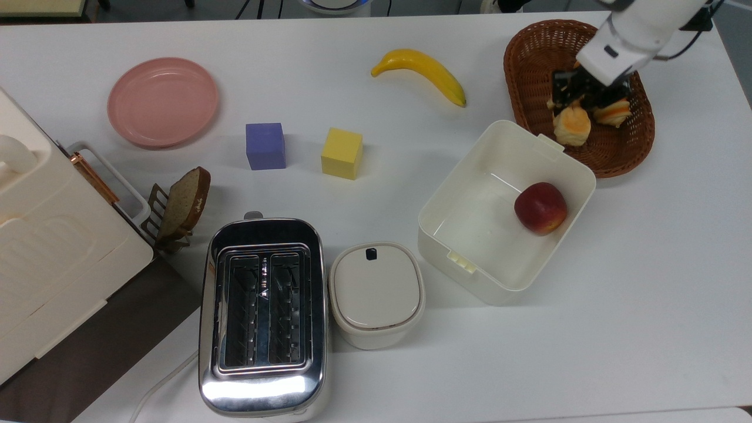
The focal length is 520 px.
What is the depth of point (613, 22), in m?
0.725
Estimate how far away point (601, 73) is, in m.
0.726
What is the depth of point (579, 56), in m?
0.739
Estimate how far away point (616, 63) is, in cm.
72.2
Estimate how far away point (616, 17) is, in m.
0.719
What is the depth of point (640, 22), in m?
0.687
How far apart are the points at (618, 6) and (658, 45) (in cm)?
8.2
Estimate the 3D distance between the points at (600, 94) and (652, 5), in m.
0.210
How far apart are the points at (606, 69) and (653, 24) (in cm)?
7.5
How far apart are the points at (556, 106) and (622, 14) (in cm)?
22.5
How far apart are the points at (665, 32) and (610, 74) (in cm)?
8.1
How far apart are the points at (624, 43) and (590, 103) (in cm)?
17.7
